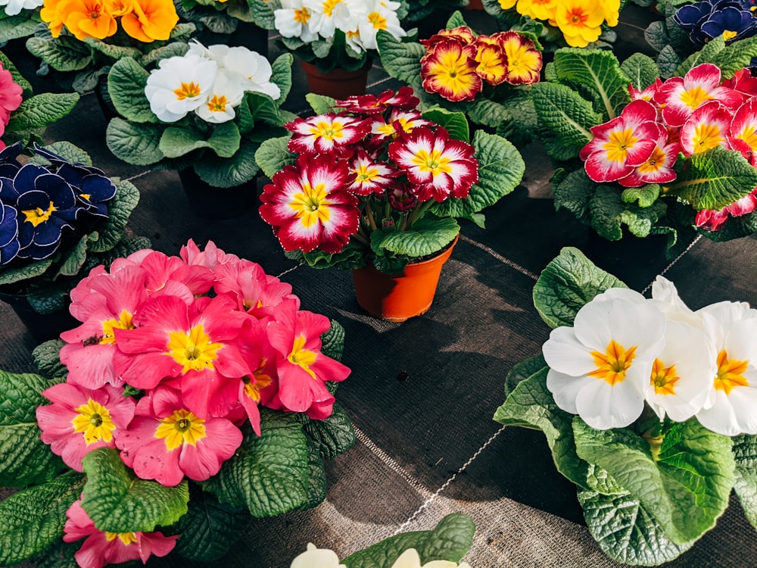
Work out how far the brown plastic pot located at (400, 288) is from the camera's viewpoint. 0.662 m.
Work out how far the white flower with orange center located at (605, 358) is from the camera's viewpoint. 0.500 m.
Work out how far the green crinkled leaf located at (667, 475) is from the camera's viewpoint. 0.487 m.
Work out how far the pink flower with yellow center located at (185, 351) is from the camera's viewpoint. 0.475 m.
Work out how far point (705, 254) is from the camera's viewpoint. 0.779 m.
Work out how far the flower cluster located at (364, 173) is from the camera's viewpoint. 0.597 m.
